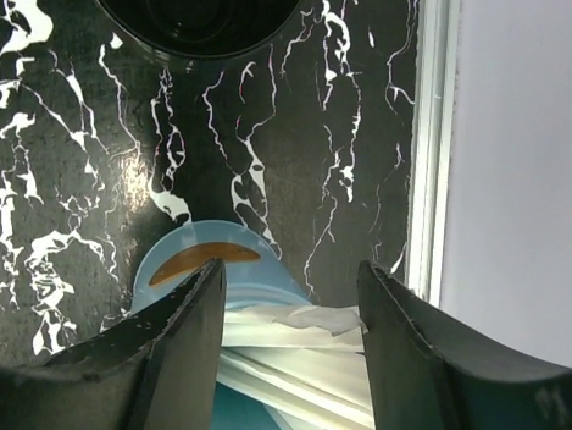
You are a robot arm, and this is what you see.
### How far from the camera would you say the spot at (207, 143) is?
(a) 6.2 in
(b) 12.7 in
(b) 12.7 in

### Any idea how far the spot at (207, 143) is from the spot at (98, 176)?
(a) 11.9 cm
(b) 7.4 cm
(b) 7.4 cm

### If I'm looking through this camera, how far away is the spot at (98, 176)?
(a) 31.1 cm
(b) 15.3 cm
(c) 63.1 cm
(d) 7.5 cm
(a) 31.1 cm

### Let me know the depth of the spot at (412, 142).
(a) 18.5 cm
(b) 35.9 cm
(b) 35.9 cm

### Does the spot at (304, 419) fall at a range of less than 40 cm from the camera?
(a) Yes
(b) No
(a) Yes

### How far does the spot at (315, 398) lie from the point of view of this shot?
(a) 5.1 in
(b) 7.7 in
(b) 7.7 in

